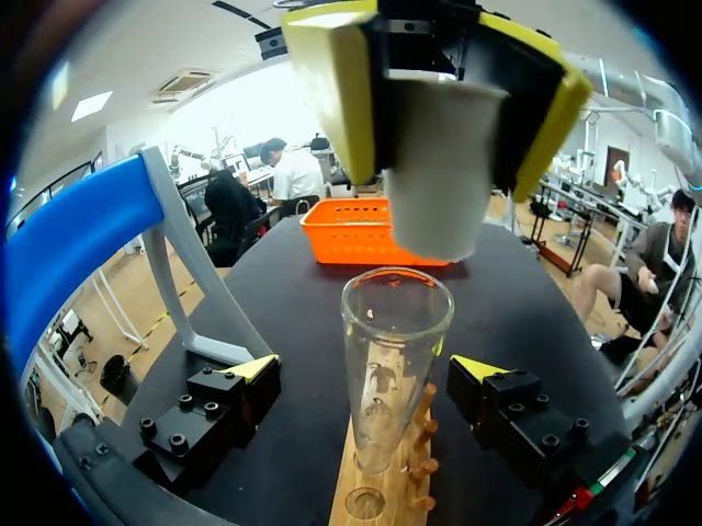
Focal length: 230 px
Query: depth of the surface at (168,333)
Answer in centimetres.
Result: roughly 123.3 centimetres
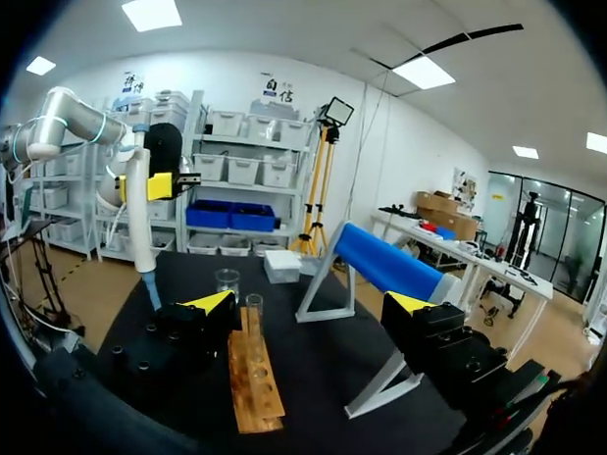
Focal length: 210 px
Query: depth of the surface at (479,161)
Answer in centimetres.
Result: roughly 353.2 centimetres
